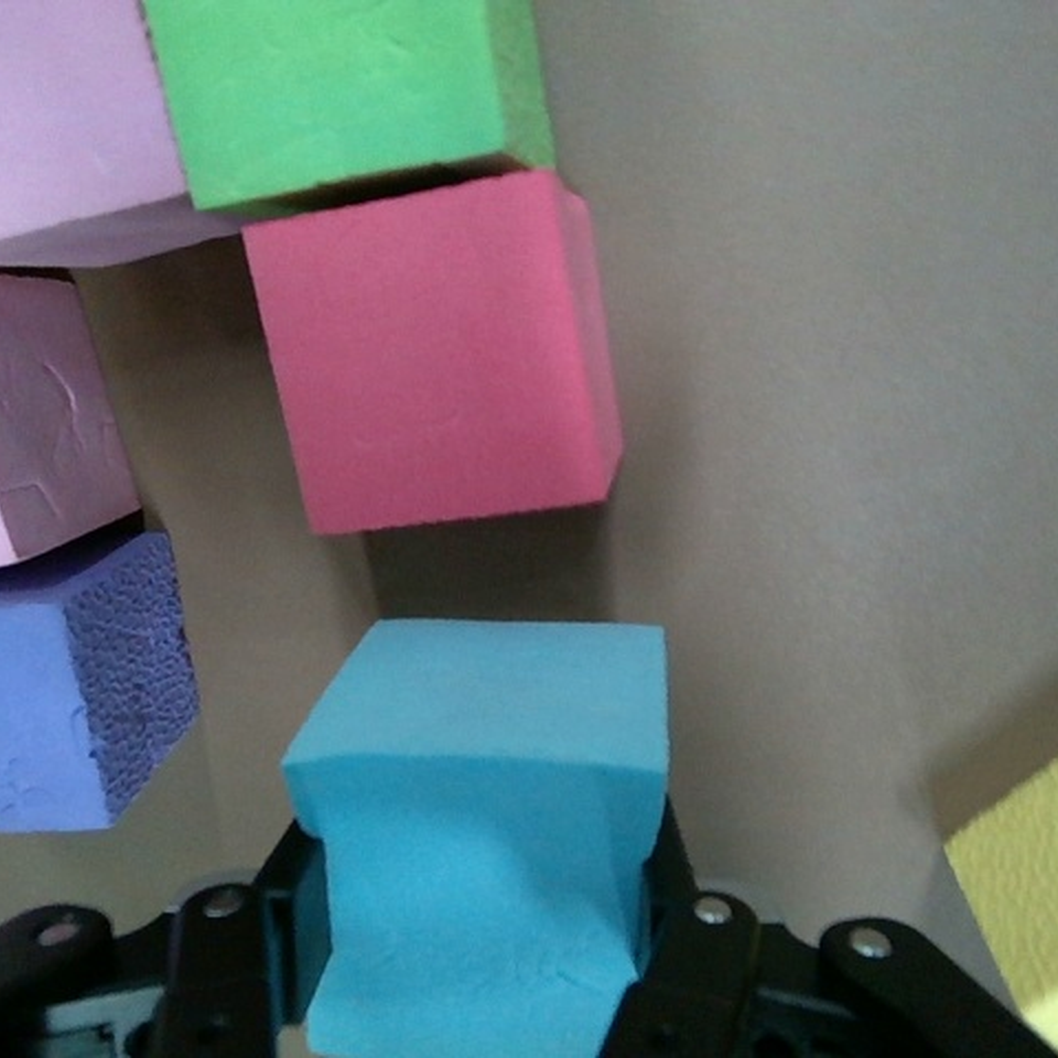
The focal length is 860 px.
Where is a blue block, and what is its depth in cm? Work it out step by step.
Position in the image: (477, 770)
Edge pixels: (320, 838), (653, 838)
Span in pixels = 653 - 320 = 333 px
Real span ~ 5.3 cm
Distance = focal length * real span / span in pixels = 860 * 5.3 / 333 = 13.7 cm
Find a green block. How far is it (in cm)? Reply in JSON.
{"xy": [305, 100], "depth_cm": 14.5}
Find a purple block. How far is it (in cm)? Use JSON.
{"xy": [16, 122], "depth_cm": 15.4}
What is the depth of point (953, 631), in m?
0.215
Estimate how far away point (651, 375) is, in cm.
20.8
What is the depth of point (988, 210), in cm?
18.7
